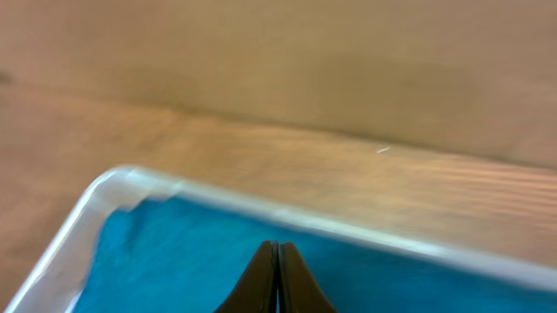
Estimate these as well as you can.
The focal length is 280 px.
Guess how far the surface at (235, 263) is from the lens. Tell me briefly.
It's 17.0 centimeters away.
Straight-line distance, the surface at (210, 267) to the surface at (484, 143)? Tell me briefly.
approx 31.8 centimeters
Which is farther out, the surface at (210, 267) or the surface at (208, 173)? Tell me briefly.
I'd go with the surface at (208, 173).
Next: depth of the surface at (484, 143) minus depth of the surface at (443, 63). Tell me briefly.
The surface at (484, 143) is farther by 6.1 centimeters.
